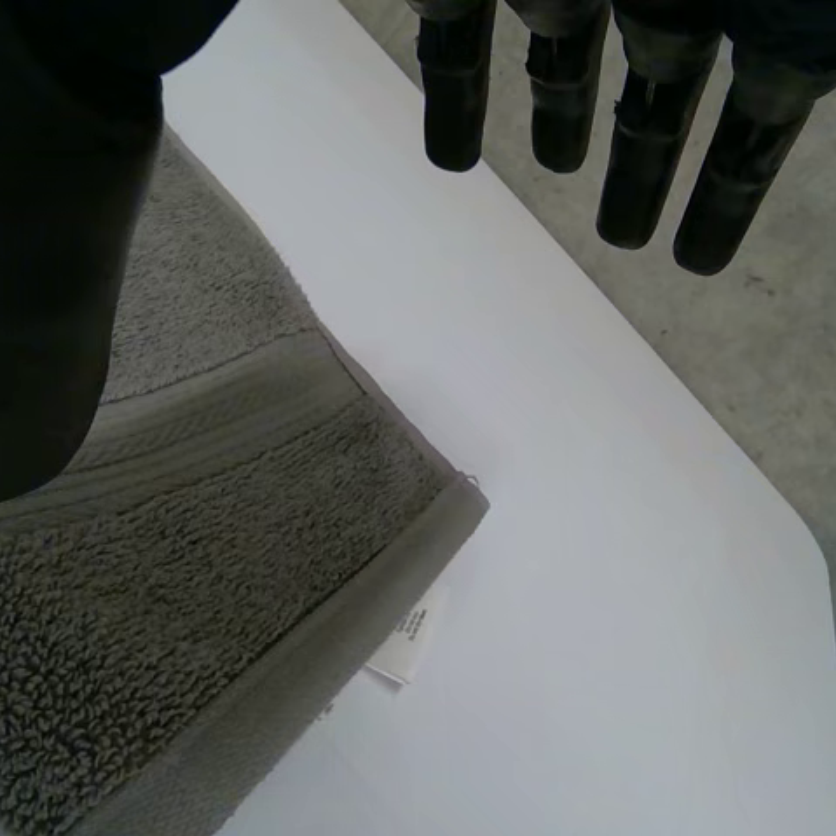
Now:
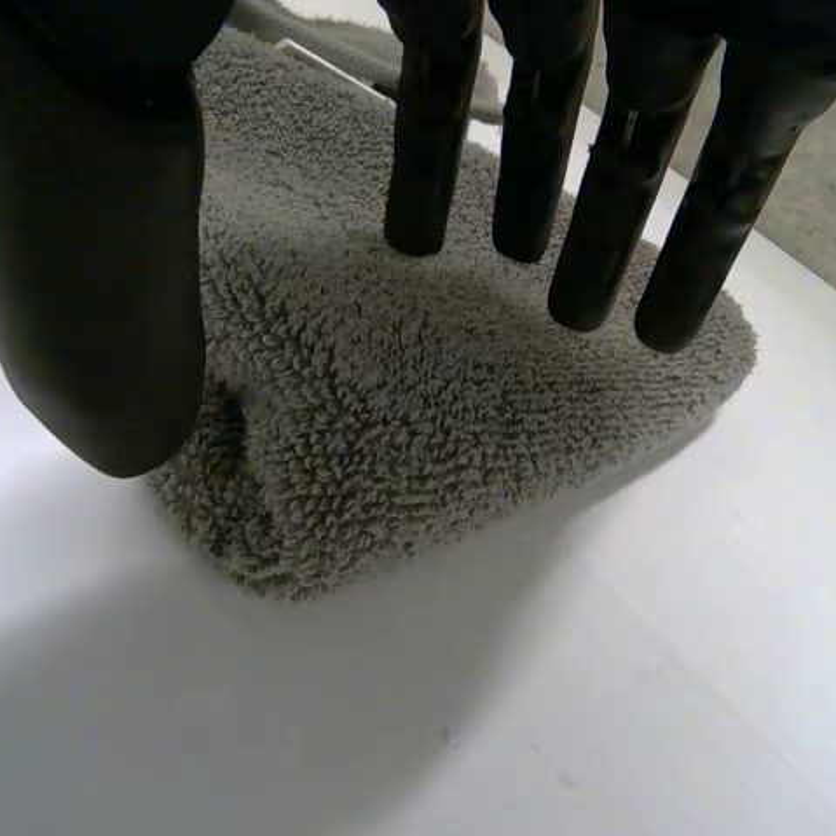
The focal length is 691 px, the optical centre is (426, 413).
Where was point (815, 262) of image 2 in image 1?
[537, 208]
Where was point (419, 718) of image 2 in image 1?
out of view
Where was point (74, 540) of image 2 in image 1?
out of view
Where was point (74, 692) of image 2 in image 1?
out of view
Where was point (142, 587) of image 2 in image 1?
out of view
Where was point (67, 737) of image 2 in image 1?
out of view
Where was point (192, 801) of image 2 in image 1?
out of view
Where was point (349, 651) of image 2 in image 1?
out of view
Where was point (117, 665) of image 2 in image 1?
out of view
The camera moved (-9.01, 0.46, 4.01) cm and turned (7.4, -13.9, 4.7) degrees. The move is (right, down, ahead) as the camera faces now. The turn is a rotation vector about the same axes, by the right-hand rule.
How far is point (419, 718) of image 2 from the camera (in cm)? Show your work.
In image 1: out of view, so can't triangulate
Estimated depth ≈ 12.7 cm
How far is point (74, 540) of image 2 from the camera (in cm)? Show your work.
In image 1: out of view, so can't triangulate
Estimated depth ≈ 12.2 cm
